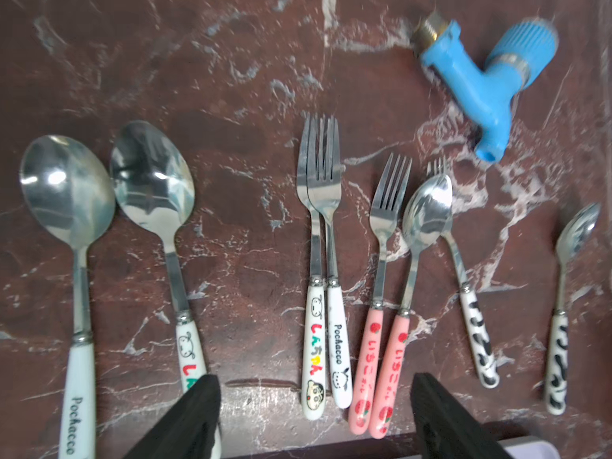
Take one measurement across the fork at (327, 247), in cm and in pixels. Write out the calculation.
Actual size: about 17.6 cm
Opposite edges: (322, 116), (335, 402)
Size in the image = sqrt((335 - 322)^2 + (402 - 116)^2) = 286 px
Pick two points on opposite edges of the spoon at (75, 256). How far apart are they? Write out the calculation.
Actual size: about 13.1 cm
Opposite edges: (60, 135), (95, 412)
Size in the image = sqrt((95 - 60)^2 + (412 - 135)^2) = 279 px
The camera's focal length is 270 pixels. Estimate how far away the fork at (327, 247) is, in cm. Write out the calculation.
Depth = focal length * actual size / size in the image = 270 * 17.6 / 286 = 16.6 cm
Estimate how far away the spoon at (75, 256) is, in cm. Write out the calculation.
Depth = focal length * actual size / size in the image = 270 * 13.1 / 279 = 12.7 cm
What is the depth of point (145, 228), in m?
0.15
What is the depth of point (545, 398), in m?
0.25
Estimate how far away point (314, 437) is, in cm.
18.4
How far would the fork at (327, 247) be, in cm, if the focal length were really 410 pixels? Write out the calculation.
Depth = focal length * actual size / size in the image = 410 * 17.6 / 286 = 25.2 cm
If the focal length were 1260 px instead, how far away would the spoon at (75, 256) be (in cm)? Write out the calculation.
Depth = focal length * actual size / size in the image = 1260 * 13.1 / 279 = 59.2 cm
